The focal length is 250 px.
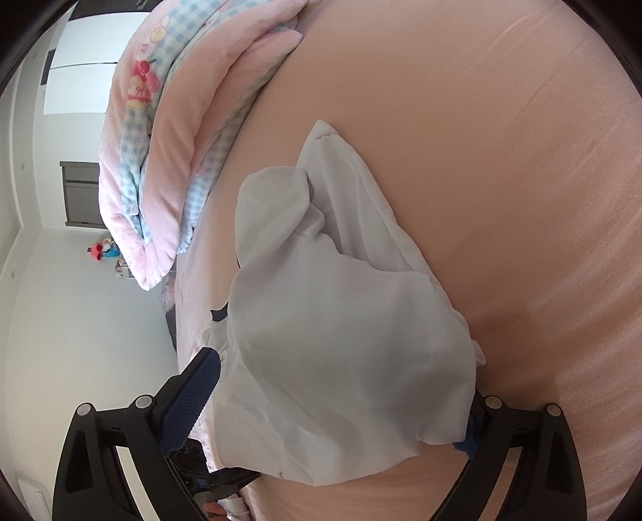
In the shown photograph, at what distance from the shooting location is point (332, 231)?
14.9 cm

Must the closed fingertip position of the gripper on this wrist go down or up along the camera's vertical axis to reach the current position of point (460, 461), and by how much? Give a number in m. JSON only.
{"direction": "down", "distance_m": 0.046}

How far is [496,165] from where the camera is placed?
0.239 feet

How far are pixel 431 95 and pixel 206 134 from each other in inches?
19.65

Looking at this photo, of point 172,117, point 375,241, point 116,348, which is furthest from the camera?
point 116,348

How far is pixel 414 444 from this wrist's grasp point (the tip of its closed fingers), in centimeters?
7.1

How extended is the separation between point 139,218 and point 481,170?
0.853m

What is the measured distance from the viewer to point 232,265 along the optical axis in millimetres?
335

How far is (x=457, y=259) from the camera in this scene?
89 mm

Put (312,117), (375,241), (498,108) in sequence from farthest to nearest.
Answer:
1. (312,117)
2. (375,241)
3. (498,108)

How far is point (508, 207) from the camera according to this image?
7.0 cm

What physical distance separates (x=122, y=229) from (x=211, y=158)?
35.0 cm

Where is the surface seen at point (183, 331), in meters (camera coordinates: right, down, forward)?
(-0.546, 0.214, 0.871)

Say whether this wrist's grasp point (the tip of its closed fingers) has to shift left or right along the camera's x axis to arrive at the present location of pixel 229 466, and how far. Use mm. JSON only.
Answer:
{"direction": "left", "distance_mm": 112}

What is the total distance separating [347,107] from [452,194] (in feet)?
0.394

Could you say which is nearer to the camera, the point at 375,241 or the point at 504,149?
the point at 504,149

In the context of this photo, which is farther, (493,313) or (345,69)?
(345,69)

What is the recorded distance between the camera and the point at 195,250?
2.409 feet

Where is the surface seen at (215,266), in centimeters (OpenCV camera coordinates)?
(-19.5, -2.2, 43.8)

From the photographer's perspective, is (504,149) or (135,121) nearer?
(504,149)

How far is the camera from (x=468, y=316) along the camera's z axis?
84 millimetres

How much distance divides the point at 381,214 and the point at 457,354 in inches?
3.03

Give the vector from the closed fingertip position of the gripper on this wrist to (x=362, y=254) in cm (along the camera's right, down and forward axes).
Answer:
(2.2, -4.9, 0.1)

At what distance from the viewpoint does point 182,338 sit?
87.0 centimetres

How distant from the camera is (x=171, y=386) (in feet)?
0.231

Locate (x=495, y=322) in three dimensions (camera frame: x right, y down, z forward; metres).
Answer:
(0.065, 0.016, 0.074)

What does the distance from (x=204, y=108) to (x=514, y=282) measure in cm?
52.2
